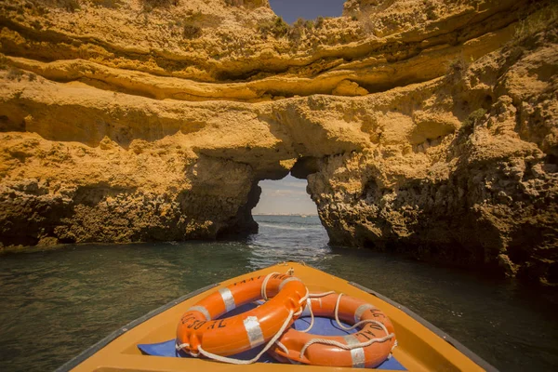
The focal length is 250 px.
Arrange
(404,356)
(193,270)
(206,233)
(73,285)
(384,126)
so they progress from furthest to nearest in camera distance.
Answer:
1. (206,233)
2. (384,126)
3. (193,270)
4. (73,285)
5. (404,356)

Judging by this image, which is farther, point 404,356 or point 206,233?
point 206,233

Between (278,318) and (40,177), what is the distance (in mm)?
10006

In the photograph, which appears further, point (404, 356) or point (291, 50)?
point (291, 50)

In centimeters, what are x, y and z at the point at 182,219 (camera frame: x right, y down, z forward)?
(-416, 147, 1080)

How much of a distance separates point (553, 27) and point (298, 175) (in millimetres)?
11381

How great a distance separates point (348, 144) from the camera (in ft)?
31.6

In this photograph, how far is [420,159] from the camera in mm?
8133

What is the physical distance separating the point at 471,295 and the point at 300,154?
845 centimetres

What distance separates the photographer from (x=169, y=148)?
1015 cm

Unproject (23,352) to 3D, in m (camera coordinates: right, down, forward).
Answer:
(-2.76, 1.80, 2.70)

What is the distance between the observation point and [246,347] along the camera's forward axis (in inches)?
83.3

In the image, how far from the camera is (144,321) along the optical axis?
2.82 m

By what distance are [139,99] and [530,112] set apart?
11.6 m

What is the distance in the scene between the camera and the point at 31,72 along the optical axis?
889 cm

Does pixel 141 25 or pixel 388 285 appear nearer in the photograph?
pixel 388 285

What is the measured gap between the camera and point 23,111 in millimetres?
8453

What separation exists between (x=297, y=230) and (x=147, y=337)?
2292cm

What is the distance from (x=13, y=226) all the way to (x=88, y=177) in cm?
249

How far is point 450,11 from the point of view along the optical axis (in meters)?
8.03

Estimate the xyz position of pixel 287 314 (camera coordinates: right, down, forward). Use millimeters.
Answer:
(82, 1202, 2330)

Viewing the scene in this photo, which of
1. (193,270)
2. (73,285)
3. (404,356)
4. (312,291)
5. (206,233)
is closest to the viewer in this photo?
(404,356)

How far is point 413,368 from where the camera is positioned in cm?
228
